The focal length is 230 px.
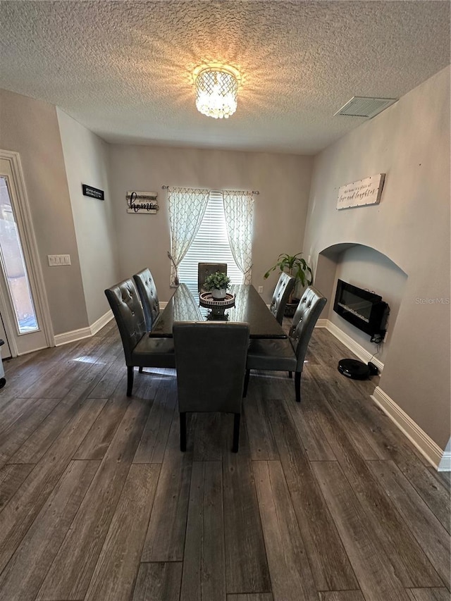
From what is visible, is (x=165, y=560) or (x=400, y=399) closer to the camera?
(x=165, y=560)

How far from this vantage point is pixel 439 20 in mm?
1225

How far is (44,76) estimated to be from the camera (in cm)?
188

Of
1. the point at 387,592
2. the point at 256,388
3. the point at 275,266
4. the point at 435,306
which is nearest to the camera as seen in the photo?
the point at 387,592

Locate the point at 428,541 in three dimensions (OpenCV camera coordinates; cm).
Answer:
(104, 123, 120)

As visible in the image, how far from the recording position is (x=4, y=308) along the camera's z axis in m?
2.49

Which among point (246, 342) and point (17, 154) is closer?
point (246, 342)

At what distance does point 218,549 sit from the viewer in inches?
44.9

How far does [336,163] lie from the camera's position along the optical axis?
306cm

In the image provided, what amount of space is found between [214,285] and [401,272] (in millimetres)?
1881

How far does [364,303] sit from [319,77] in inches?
86.8

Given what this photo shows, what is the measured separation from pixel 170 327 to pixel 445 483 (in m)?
2.06

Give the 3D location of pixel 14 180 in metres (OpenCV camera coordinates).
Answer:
(-2.10, -1.20, 2.33)

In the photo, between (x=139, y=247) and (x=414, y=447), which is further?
(x=139, y=247)

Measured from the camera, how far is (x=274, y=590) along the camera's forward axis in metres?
1.02

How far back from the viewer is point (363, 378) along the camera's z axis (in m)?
2.47

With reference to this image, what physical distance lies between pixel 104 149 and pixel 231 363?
3.82 metres

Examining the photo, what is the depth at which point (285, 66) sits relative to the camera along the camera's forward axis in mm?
1654

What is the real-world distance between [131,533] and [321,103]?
11.2 feet

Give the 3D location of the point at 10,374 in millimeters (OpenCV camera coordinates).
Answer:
(-2175, 747, 2361)

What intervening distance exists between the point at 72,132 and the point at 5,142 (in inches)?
28.2

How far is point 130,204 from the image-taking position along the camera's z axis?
149 inches

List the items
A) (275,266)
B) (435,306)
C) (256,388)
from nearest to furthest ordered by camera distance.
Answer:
(435,306) < (256,388) < (275,266)
